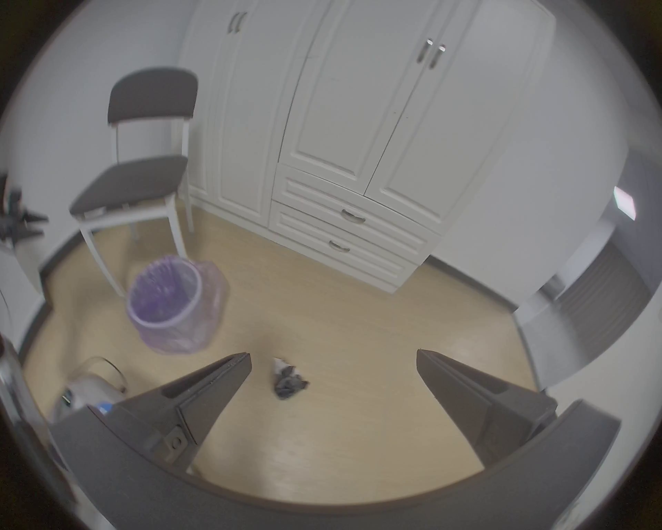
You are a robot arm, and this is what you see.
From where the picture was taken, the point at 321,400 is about 21.0 inches away.
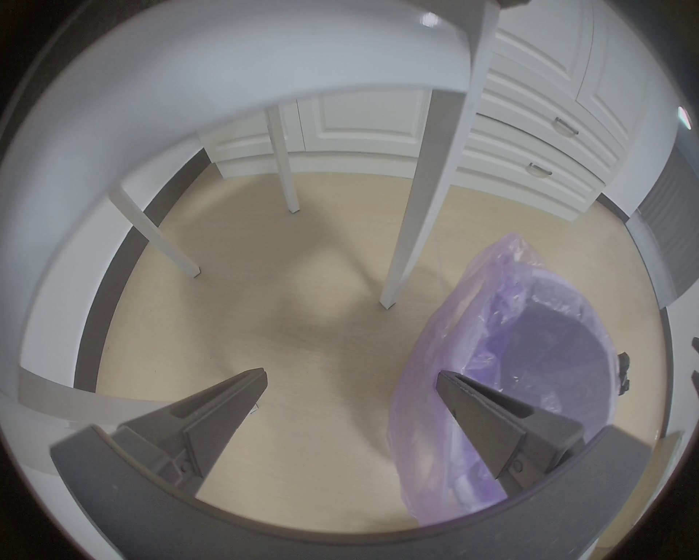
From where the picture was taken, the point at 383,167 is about 22.6 inches away.
